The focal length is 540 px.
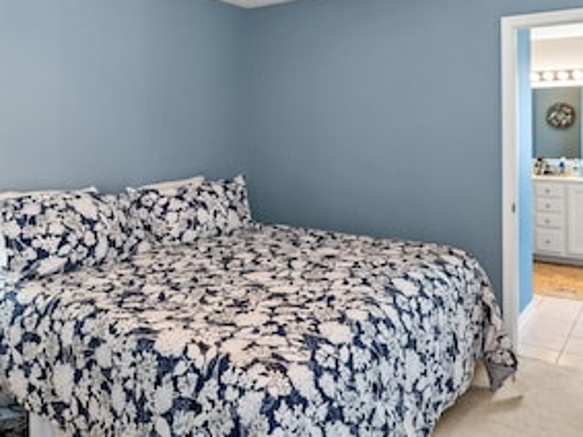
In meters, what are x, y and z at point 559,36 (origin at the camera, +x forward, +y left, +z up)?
(5.28, -2.72, 1.86)

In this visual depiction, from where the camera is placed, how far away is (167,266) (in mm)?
2750

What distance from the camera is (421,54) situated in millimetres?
3495

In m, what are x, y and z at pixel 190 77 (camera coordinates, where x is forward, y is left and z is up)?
(3.89, 0.74, 1.05)

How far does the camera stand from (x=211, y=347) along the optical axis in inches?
71.3

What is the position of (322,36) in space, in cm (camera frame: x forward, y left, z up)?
(390, -23, 137)

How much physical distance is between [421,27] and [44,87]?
2370 mm

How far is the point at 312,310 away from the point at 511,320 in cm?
180

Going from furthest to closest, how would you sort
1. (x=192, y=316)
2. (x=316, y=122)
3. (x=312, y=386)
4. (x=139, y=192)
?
(x=316, y=122)
(x=139, y=192)
(x=192, y=316)
(x=312, y=386)

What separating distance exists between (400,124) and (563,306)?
200 cm

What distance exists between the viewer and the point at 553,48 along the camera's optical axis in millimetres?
5647

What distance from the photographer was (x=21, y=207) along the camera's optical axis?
104 inches

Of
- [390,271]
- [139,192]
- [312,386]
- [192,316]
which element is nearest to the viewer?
[312,386]

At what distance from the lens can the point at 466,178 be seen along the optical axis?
11.3 ft

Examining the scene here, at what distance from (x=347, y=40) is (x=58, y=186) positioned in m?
2.16

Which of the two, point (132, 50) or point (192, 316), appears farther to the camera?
point (132, 50)

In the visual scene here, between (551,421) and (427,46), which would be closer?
(551,421)

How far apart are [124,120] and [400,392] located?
236 centimetres

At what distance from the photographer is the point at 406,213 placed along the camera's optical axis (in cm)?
372

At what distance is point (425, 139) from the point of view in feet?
11.7

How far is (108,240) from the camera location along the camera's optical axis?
2871mm

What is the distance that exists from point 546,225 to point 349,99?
284 cm

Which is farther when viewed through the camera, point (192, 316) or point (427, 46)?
point (427, 46)
